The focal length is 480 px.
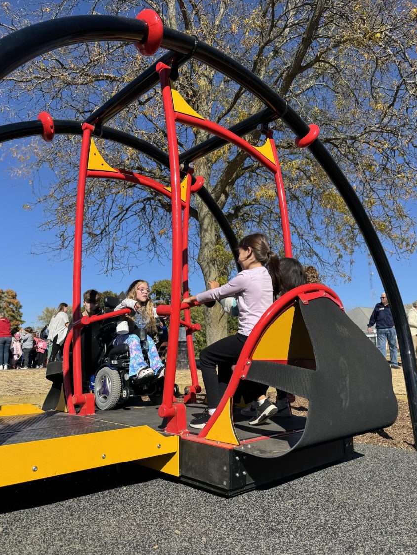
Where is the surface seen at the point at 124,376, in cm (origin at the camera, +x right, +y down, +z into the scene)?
(-82, 96, 465)

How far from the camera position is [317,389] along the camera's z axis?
8.89ft

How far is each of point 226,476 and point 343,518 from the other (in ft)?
2.18

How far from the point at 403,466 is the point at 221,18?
10.1m

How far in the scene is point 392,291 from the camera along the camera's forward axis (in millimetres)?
4772

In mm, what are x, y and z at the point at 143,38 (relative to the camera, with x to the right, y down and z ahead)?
(-440, -1616, 3197)

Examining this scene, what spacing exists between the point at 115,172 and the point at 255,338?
8.94 feet

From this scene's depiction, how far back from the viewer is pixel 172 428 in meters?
3.21

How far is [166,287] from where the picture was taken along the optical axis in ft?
103

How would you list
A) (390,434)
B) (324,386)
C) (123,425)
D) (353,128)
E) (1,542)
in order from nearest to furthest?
(1,542)
(324,386)
(123,425)
(390,434)
(353,128)

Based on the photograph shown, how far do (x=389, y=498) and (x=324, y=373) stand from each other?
35.1 inches

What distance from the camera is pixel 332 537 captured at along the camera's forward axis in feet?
7.54

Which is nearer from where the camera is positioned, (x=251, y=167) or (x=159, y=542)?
(x=159, y=542)

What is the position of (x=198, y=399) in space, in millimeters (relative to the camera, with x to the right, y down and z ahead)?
(-129, 1635, 6392)

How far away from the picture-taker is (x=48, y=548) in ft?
7.07

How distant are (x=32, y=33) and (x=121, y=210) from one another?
34.4ft

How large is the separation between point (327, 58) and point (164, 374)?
909cm

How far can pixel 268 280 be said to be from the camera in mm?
3544

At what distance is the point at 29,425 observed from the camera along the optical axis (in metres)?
3.32

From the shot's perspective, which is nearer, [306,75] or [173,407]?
[173,407]

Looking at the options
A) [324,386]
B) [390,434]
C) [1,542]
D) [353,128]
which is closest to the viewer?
[1,542]

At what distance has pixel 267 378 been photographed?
111 inches
